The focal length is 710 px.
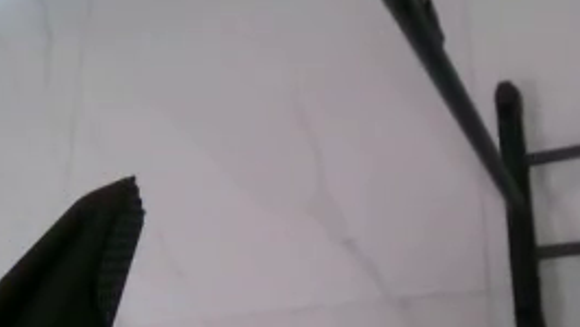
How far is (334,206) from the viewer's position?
44.94 inches

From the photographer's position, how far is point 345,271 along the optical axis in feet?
3.575

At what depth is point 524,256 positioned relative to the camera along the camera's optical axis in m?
0.946

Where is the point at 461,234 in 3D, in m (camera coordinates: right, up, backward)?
(0.257, -0.106, -1.033)

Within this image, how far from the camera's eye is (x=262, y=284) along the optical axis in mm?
1143

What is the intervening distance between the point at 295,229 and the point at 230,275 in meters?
0.135

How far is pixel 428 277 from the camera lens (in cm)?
102.9

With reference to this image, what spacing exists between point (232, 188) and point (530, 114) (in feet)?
1.682

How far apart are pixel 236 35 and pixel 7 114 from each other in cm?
54.2

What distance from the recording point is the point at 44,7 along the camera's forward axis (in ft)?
5.281

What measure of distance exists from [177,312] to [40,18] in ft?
2.543

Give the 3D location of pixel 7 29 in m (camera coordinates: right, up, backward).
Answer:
(-0.613, 0.291, -1.635)

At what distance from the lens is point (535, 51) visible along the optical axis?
1093mm

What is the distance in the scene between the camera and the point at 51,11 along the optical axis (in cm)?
159.5

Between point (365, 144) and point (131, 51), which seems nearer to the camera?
point (365, 144)

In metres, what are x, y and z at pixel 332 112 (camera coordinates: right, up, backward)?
(0.076, 0.085, -1.209)

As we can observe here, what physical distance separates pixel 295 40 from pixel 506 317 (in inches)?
24.57

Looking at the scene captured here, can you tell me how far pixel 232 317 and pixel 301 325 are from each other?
4.92 inches

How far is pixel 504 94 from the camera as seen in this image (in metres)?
1.050
